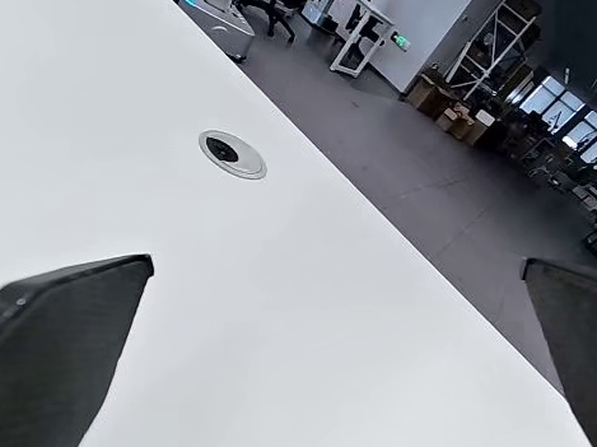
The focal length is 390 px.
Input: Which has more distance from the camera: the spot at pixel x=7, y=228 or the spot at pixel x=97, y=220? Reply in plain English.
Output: The spot at pixel x=97, y=220.
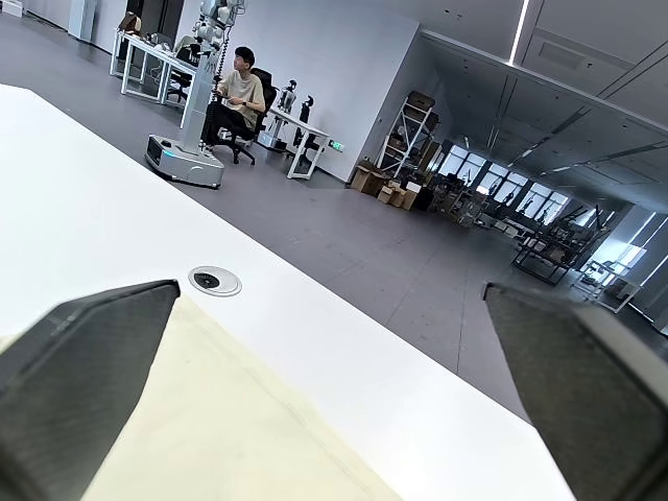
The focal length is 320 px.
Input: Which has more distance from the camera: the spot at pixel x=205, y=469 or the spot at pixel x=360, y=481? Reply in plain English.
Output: The spot at pixel x=360, y=481.
